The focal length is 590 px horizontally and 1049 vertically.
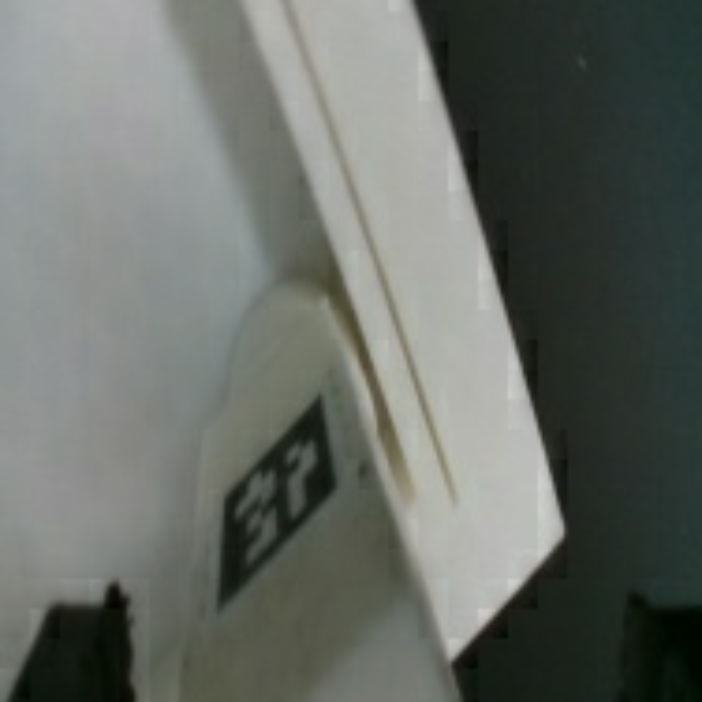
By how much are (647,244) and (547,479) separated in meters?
0.054

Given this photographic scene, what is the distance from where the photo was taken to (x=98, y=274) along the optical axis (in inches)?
5.47

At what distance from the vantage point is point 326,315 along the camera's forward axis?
0.407ft

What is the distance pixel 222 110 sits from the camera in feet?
0.449

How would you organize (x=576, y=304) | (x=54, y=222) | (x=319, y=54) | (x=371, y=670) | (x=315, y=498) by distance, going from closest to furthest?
(x=371, y=670)
(x=315, y=498)
(x=319, y=54)
(x=54, y=222)
(x=576, y=304)

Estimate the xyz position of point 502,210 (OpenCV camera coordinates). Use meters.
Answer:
(0.040, -0.021, 0.156)

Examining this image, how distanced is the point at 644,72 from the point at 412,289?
0.077 m

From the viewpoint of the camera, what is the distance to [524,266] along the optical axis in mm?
160

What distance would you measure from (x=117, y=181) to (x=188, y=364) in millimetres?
30

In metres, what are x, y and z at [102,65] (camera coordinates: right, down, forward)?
(-0.056, -0.036, 0.131)

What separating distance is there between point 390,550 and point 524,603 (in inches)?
4.84

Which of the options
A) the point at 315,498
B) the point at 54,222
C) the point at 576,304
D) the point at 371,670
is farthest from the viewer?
the point at 576,304

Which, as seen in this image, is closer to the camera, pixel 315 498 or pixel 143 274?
pixel 315 498

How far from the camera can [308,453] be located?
0.308 ft

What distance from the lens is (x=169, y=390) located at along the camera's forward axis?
0.147 meters

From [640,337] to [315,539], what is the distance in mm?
125

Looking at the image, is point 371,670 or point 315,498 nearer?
point 371,670

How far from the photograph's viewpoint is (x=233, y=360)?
145mm

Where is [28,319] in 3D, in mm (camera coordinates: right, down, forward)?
(-76, -4, 138)

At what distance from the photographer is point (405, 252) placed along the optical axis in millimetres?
124

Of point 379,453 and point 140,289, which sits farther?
point 140,289

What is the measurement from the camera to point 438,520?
0.138m
